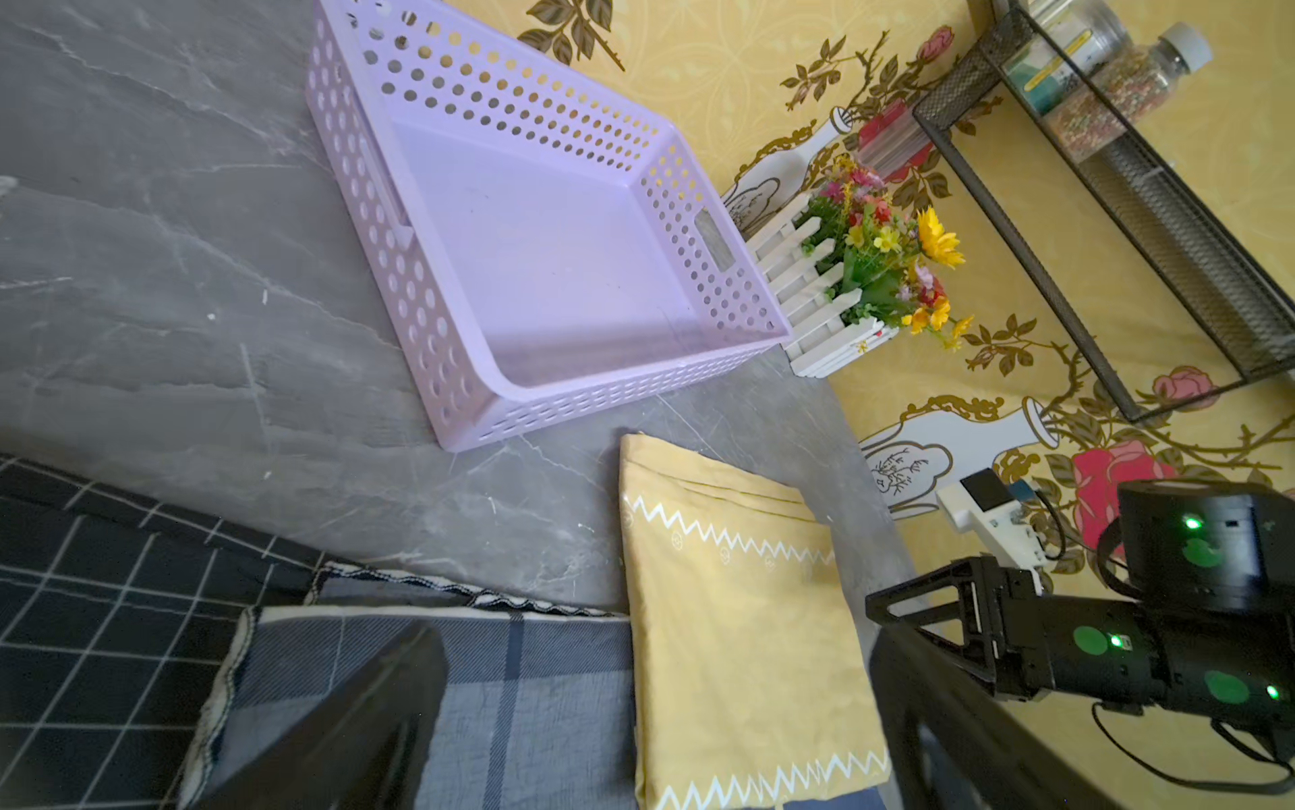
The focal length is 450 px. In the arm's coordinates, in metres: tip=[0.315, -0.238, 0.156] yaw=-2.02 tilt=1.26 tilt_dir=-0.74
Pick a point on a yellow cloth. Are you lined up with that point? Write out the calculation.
Yellow cloth: at (757, 707)
Where the gripper would land, going straight down: (405, 713)
Error right in the picture: about 0.209 m
Error up in the picture: about 0.014 m
Picture right, in the arm's axes = (cos(yaw), sin(yaw)) = (cos(-2.02), sin(-2.02)) = (-0.434, -0.901)
Picture up, in the arm's axes = (-sin(yaw), cos(yaw)) = (0.901, -0.434)
Move = error right * picture right + error up * picture up = 0.209 * (-0.434, -0.901) + 0.014 * (0.901, -0.434) = (-0.078, -0.194) m
New position = tip + move = (0.315, -0.238) + (-0.078, -0.194) = (0.237, -0.432) m
Length of the move = sqrt((-0.078)^2 + (-0.194)^2) = 0.209 m
Lined up (within 0.02 m)? 0.209 >= 0.02, so no
